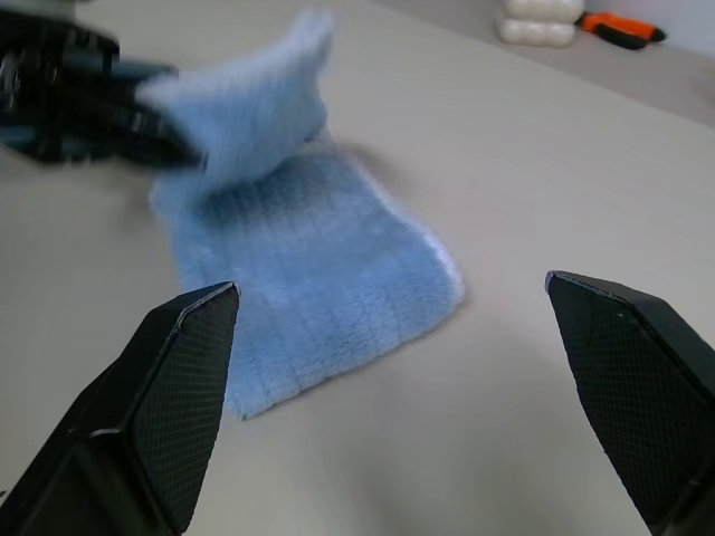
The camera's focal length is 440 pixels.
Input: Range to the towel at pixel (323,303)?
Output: Roughly 8 in.
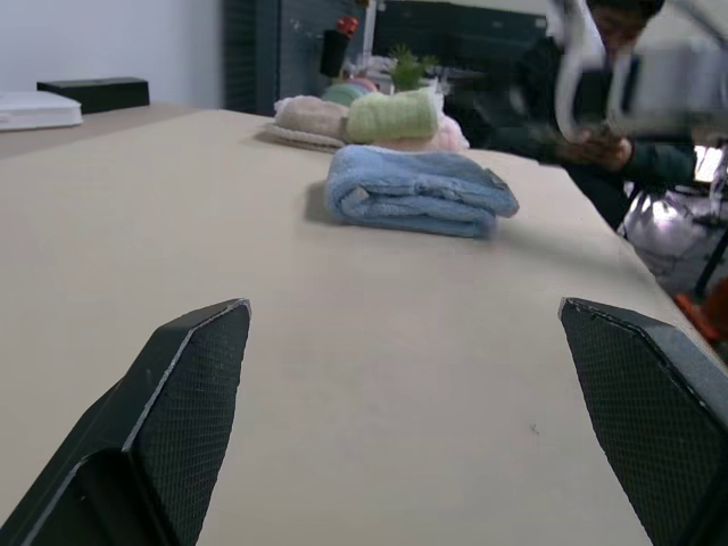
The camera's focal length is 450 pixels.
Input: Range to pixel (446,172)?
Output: Roughly 16 in.
